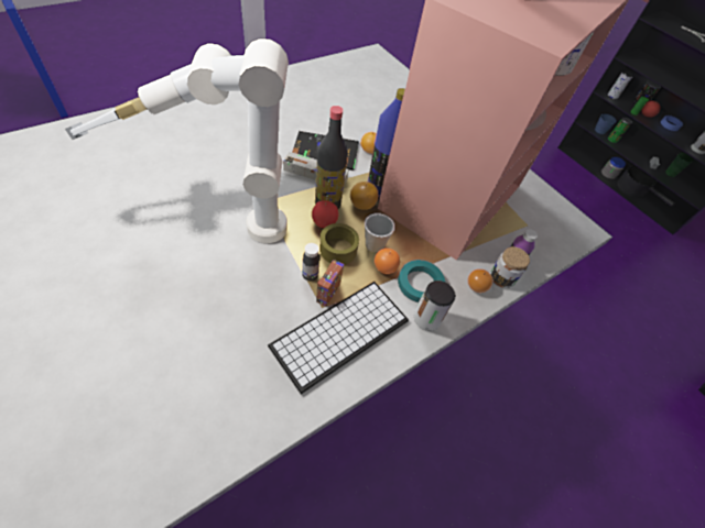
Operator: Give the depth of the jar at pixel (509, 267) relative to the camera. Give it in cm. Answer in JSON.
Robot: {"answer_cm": 102.8}
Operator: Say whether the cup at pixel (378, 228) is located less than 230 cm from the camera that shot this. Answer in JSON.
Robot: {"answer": true}
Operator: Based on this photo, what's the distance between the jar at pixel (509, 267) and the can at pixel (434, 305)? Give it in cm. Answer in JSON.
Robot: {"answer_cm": 25.4}
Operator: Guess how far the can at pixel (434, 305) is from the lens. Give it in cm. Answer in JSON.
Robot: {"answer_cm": 90.1}
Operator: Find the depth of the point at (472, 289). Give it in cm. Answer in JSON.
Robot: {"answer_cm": 106.2}
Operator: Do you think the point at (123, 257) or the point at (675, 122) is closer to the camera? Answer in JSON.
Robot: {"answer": "point at (123, 257)"}
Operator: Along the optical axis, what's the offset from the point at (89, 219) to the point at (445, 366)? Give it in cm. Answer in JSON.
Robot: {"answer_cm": 63.1}
